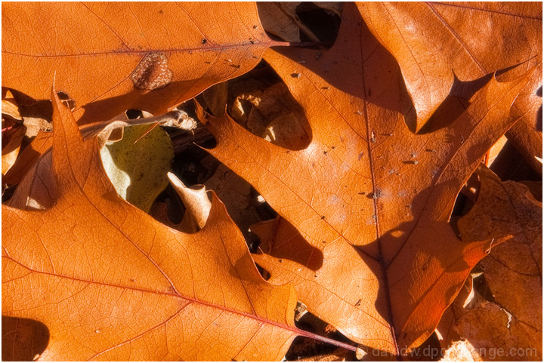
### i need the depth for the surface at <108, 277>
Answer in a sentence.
Looking through the camera, the surface at <108, 277> is about 0.190 m away.

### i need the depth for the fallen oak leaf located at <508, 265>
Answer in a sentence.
Looking through the camera, the fallen oak leaf located at <508, 265> is about 0.211 m away.

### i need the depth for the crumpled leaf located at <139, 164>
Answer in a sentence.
Looking through the camera, the crumpled leaf located at <139, 164> is about 0.224 m away.

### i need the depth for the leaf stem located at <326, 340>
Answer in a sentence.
Looking through the camera, the leaf stem located at <326, 340> is about 0.206 m away.

